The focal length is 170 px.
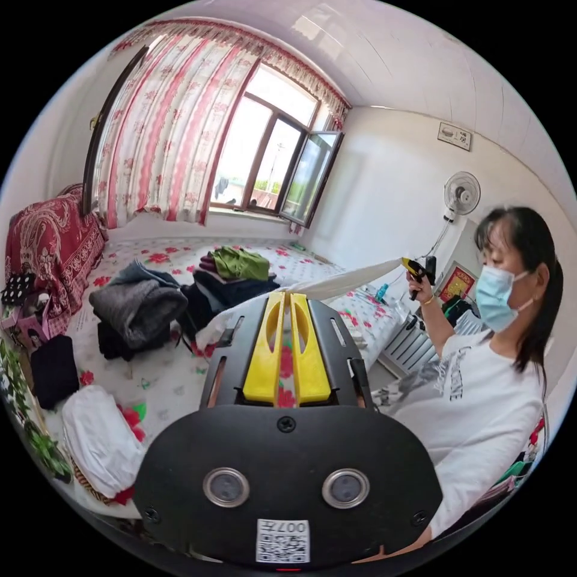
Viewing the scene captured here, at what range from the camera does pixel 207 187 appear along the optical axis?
1.474m

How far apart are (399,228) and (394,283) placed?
71.4cm

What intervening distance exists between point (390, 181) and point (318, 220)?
1210mm

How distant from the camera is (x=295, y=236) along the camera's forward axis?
2747 mm

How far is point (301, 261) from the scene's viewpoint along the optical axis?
229.2 centimetres

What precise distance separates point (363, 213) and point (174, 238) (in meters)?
2.376

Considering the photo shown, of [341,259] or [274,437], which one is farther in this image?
[341,259]

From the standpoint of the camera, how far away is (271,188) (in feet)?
7.346

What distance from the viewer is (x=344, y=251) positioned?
2.346m

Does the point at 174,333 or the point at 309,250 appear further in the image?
the point at 309,250

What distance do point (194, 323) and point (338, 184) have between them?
245.1 centimetres

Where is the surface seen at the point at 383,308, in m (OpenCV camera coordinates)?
(1.137, 0.179, 1.858)

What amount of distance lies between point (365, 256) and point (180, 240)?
91.93 inches

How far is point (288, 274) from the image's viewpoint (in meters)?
1.802

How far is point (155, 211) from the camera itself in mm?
1283

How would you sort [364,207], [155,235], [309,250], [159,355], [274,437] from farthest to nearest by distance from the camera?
[309,250] → [364,207] → [155,235] → [159,355] → [274,437]

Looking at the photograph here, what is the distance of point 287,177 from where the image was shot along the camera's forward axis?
2205 mm

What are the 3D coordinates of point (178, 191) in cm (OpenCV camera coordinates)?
(-114.5, -104.2, 132.5)

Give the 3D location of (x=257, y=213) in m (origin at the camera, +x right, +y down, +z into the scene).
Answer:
(-0.473, -1.175, 2.303)

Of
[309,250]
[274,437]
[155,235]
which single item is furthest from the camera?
[309,250]

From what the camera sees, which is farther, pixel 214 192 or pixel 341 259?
pixel 341 259

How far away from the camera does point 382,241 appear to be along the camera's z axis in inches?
75.65

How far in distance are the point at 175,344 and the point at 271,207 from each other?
238.0 centimetres
